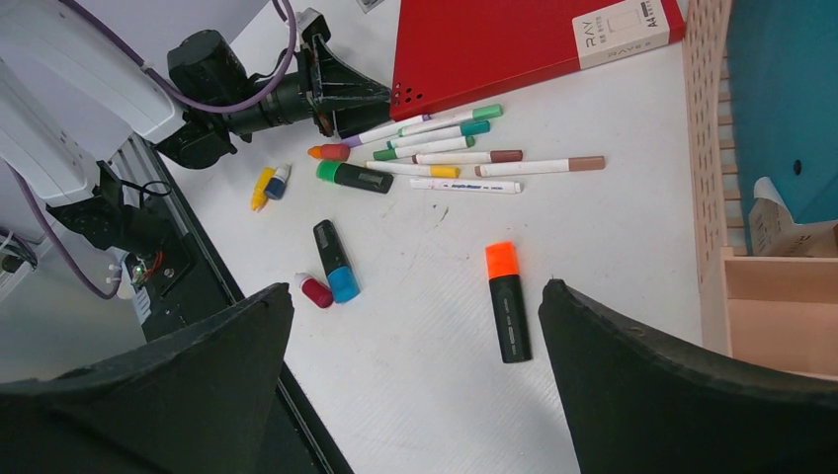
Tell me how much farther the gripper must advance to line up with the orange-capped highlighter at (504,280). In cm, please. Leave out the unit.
12.9

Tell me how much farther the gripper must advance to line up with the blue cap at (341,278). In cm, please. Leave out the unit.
17.4

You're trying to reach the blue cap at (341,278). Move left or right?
left

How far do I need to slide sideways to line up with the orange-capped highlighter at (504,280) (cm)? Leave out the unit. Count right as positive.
7.5

